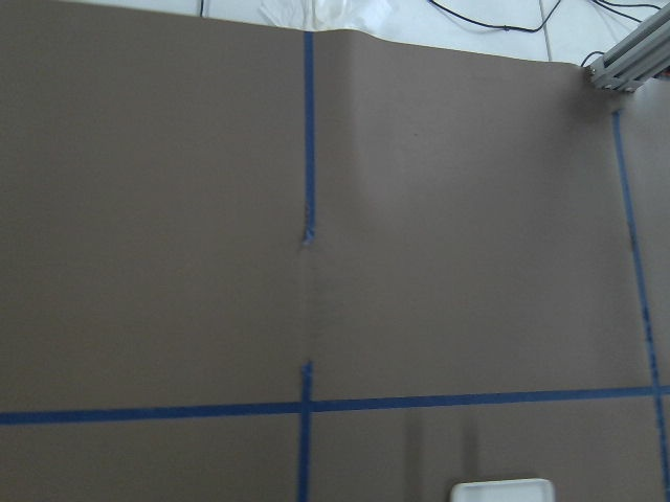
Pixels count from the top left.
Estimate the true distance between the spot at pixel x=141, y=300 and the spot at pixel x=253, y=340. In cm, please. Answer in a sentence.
That's roughly 10.1 cm.
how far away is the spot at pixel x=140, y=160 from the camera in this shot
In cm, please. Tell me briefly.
Depth: 42.7 cm.
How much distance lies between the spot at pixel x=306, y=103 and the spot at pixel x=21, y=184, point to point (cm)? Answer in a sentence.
I'd say 26.1 cm.
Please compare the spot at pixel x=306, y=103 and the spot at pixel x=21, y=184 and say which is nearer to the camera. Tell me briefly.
Going with the spot at pixel x=21, y=184.
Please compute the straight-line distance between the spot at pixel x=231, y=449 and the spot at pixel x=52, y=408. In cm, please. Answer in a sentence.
My estimate is 14.5 cm.
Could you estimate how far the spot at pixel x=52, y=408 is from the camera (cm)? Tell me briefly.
Approximately 37.8 cm.
